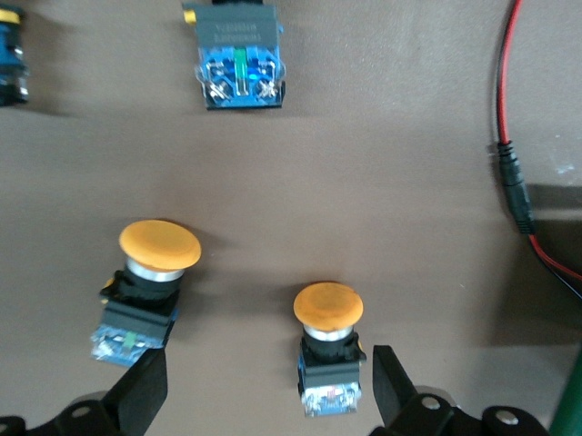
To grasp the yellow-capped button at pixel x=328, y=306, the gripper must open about 1.5in.
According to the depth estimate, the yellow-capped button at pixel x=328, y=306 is 7.7in from the camera.
